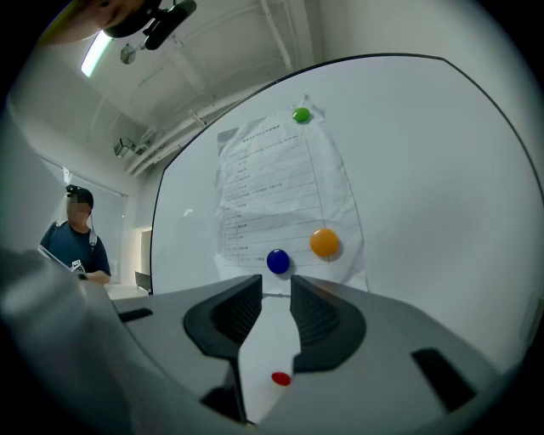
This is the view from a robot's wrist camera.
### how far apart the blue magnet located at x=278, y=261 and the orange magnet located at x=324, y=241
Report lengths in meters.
0.06m.

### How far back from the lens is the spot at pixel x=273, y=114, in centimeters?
21cm.

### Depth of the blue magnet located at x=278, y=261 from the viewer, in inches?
6in.

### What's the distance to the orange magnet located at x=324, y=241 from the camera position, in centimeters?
13cm.

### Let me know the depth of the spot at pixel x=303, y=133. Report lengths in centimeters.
17cm.

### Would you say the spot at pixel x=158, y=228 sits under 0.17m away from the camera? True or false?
False.

